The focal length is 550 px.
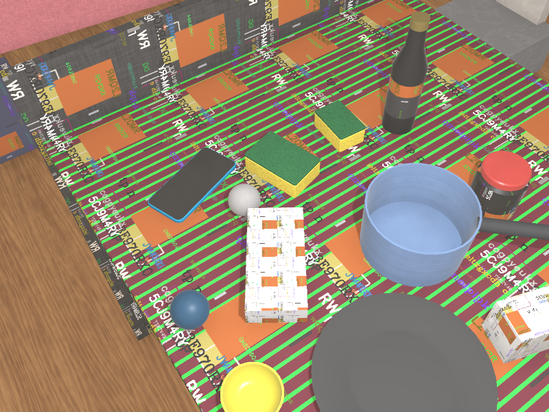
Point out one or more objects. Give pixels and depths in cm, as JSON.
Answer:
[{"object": "pot", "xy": [426, 224], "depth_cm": 89.7}, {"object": "phone", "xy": [191, 185], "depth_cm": 95.2}, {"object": "sponge", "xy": [339, 126], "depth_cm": 99.1}]

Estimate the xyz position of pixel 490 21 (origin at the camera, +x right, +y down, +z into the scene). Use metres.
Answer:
(0.937, -0.800, 2.375)

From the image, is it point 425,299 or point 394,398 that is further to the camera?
point 425,299

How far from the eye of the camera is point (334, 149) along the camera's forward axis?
1009mm

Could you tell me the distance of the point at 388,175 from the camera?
860 millimetres

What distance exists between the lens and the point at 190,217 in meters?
0.920

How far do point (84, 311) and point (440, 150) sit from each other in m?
1.304

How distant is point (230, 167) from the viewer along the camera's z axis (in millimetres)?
975

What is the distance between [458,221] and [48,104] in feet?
2.431

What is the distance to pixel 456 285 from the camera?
32.76 inches

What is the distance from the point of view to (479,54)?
117.0cm

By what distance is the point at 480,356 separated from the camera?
0.746 meters

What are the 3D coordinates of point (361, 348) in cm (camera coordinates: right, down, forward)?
(12.3, 20.0, 76.9)

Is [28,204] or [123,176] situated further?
[28,204]

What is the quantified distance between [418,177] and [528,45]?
173.0cm

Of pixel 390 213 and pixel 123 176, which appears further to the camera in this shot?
pixel 123 176

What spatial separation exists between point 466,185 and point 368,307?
0.782 ft

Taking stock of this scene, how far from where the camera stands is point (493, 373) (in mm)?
729
